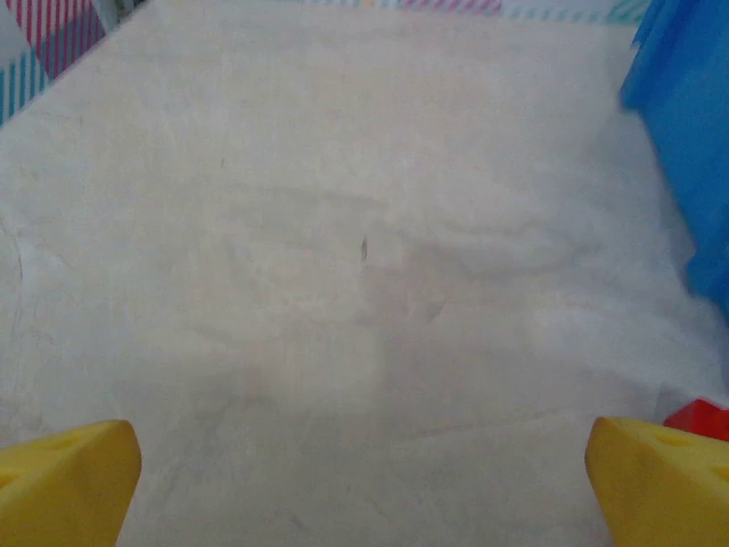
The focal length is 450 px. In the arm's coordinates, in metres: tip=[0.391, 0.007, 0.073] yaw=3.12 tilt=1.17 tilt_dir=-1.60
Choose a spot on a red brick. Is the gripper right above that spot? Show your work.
Red brick: at (701, 418)
Going straight down, the gripper lands at: (357, 509)
Error right in the image ≈ 0.102 m
Error up in the image ≈ 0.020 m
Image right, in the arm's axes = (cos(yaw), sin(yaw)) = (cos(3.12), sin(3.12)) = (-1.000, 0.022)
Image up, in the arm's axes = (-sin(yaw), cos(yaw)) = (-0.022, -1.000)
Move = error right · image right + error up · image up = 0.102 · (-1.000, 0.022) + 0.020 · (-0.022, -1.000) = (-0.102, -0.018) m
Target = tip + move = (0.391, 0.007) + (-0.102, -0.018) = (0.289, -0.011) m
Distance to move = √((-0.102)² + (-0.018)²) = 0.104 m
Lined up (within 0.02 m)? 0.104 ≥ 0.02, so no
